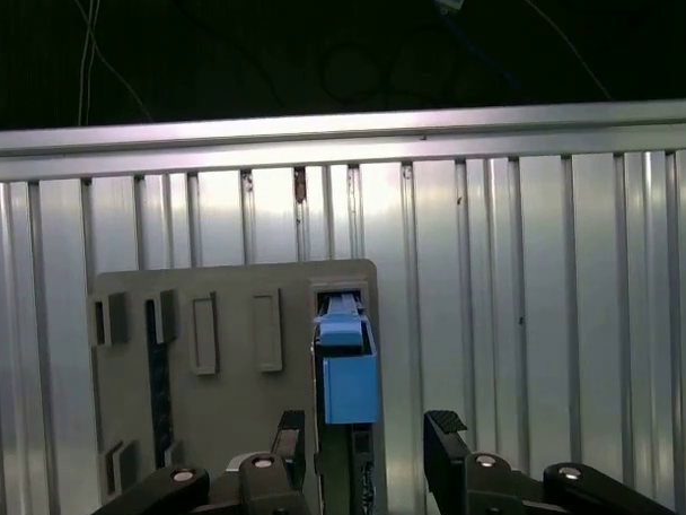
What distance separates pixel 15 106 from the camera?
1.125m

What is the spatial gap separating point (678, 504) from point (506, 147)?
304mm

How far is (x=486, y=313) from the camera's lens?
1.114 ft

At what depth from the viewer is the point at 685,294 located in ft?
1.119

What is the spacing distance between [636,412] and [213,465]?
32.3 cm

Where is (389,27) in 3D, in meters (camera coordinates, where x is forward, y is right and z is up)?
(1.131, 0.119, 0.583)

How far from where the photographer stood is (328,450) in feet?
0.589

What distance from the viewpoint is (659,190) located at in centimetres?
33.8

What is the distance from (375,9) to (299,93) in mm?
287

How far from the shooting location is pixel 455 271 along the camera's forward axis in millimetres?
338

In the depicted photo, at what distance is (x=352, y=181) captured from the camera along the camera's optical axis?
0.339m

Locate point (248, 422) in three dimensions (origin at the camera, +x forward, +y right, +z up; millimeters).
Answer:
(327, -69, -122)

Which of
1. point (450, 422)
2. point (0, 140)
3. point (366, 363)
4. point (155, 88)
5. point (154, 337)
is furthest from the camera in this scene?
point (155, 88)

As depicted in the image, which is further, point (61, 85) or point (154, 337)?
point (61, 85)

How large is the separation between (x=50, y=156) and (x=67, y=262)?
81mm

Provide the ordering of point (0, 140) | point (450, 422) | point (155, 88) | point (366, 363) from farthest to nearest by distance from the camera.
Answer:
point (155, 88) → point (0, 140) → point (366, 363) → point (450, 422)

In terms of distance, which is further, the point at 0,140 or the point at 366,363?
the point at 0,140

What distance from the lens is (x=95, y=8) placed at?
3.689ft

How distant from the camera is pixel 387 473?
33.8cm

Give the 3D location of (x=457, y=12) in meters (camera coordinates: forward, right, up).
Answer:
(1.135, 0.292, 0.623)

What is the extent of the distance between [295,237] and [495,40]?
106.0 cm

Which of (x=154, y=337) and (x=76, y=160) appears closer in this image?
(x=154, y=337)

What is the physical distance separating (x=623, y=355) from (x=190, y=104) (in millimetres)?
1089
